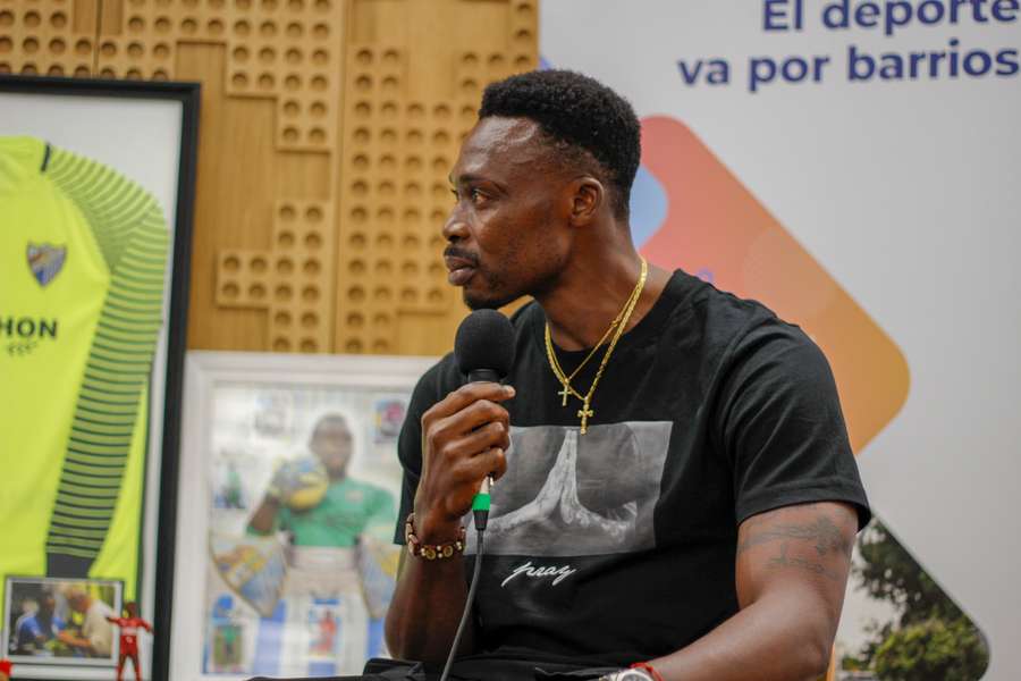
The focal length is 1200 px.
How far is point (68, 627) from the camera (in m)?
3.445
